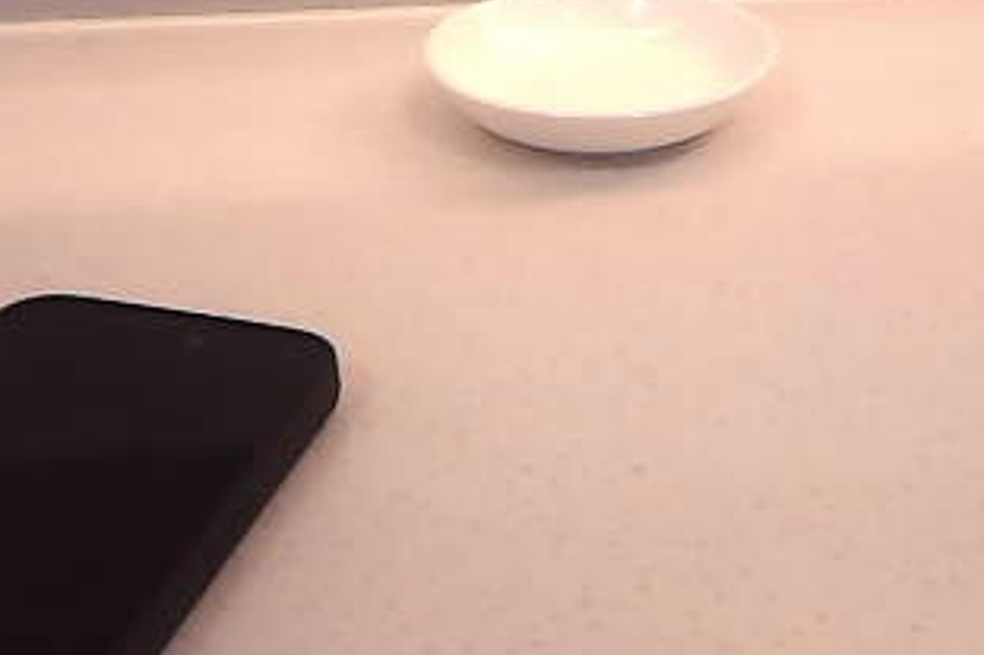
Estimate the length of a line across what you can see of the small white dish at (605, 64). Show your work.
Actual size ≈ 9.7 cm
Edge pixels: (428, 71), (770, 71)
Size in pixels = 770 - 428 = 342 px
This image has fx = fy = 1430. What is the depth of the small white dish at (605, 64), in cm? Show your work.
Depth = focal length × actual size / size in pixels = 1430 × 9.7 / 342 = 40.6 cm
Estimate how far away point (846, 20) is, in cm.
49.1
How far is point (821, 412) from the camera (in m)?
0.29
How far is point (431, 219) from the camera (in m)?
0.37
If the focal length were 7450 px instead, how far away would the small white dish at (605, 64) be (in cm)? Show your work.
Depth = focal length × actual size / size in pixels = 7450 × 9.7 / 342 = 211.3 cm
